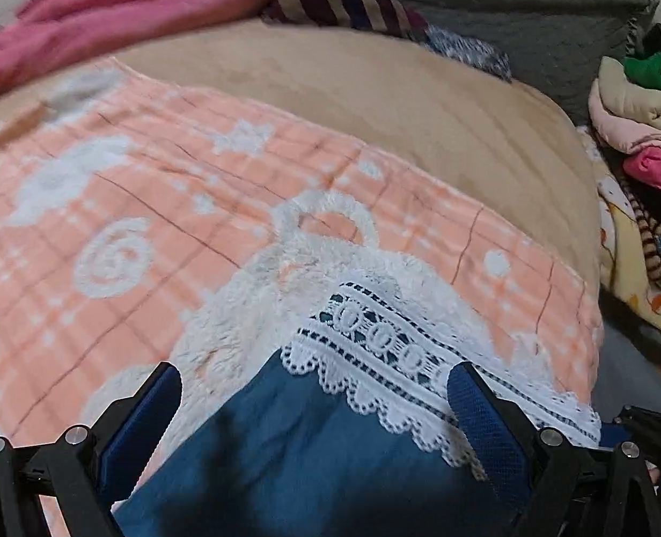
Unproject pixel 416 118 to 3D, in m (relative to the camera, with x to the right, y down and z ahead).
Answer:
(0.108, -0.186, 0.371)

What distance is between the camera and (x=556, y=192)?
13.07 inches

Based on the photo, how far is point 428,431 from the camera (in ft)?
0.447

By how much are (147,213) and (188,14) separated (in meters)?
0.632

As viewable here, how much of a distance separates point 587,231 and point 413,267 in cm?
26.6

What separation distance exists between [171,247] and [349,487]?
0.175m

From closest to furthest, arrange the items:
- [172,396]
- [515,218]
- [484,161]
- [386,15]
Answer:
[172,396] < [515,218] < [484,161] < [386,15]

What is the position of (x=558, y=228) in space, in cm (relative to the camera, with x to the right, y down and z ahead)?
(23.9, -4.3, 28.5)

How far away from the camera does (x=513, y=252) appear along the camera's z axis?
24.2 cm

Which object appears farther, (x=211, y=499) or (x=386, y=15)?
(x=386, y=15)

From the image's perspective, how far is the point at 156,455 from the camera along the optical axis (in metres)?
0.124

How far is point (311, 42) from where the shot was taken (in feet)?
1.764

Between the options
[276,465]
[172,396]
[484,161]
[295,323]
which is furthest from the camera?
[484,161]

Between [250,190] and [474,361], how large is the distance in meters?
0.190

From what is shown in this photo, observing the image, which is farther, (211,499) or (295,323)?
(295,323)

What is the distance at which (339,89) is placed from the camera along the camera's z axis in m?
0.391

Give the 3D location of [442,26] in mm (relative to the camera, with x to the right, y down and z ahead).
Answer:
(369, -772, 803)

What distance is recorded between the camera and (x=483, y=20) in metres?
0.724

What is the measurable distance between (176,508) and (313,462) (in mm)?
65

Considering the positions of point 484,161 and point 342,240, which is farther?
point 484,161

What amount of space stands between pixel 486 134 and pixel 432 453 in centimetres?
40.6

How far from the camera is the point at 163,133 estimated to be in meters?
0.270

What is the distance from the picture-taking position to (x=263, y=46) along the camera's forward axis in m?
0.490
